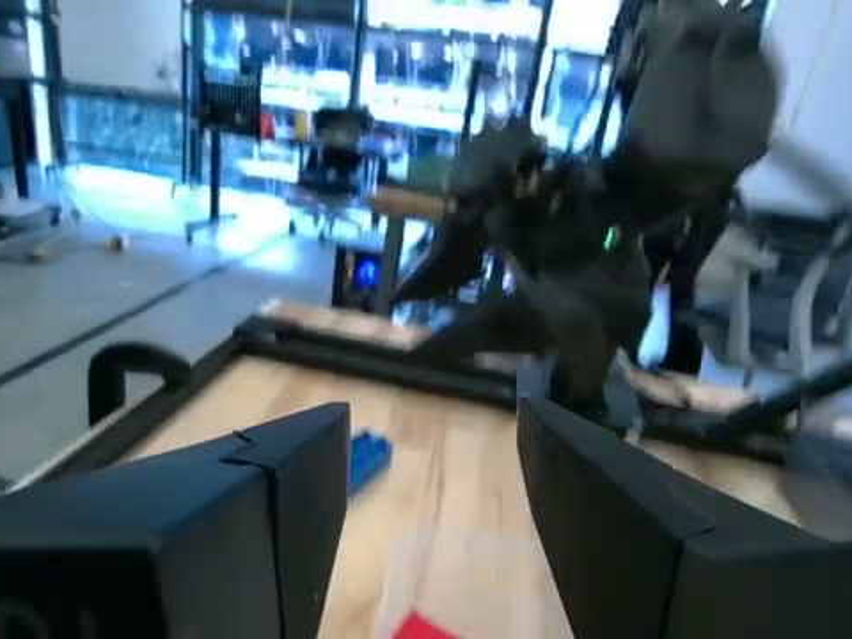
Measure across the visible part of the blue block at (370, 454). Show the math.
Real size ~ 4.6 cm
Edges: (369, 484), (371, 429)
Apparent size = sqrt((371 - 369)**2 + (484 - 429)**2) = 55 px
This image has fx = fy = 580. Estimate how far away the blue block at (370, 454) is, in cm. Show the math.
Distance from the camera = focal length * real size / apparent size = 580 * 4.6 / 55 = 48.5 cm
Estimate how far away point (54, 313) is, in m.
2.680
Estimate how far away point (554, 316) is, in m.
0.291
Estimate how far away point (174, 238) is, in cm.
396.7
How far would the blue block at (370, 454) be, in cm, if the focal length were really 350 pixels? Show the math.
Distance from the camera = focal length * real size / apparent size = 350 * 4.6 / 55 = 29.3 cm
